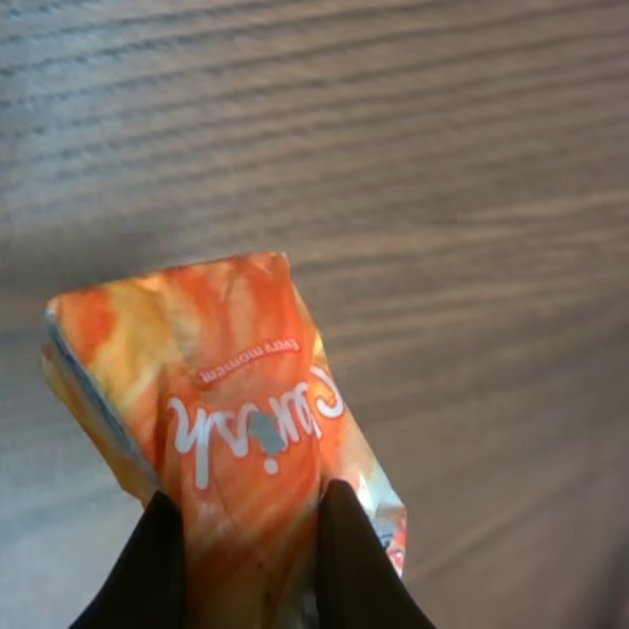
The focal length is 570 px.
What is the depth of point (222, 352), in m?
0.092
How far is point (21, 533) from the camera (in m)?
0.182
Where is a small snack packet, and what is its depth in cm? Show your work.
Position in the image: (193, 383)
Edges: (124, 488), (337, 388)
Apparent size = sqrt((337 - 124)^2 + (488 - 388)^2) = 235 px
Physical size ≈ 4.0 cm
Distance from the camera = focal length * physical size / apparent size = 570 * 4.0 / 235 = 9.7 cm
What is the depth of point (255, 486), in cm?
8.0
